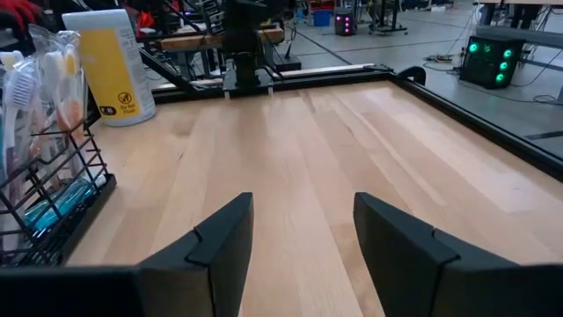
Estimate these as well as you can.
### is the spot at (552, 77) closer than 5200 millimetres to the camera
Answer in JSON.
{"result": true}

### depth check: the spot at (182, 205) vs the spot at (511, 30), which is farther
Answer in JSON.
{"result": "spot at (511, 30)"}

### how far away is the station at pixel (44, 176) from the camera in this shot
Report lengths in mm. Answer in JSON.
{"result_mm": 297}

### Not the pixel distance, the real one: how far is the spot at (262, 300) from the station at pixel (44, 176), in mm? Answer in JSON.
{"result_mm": 261}

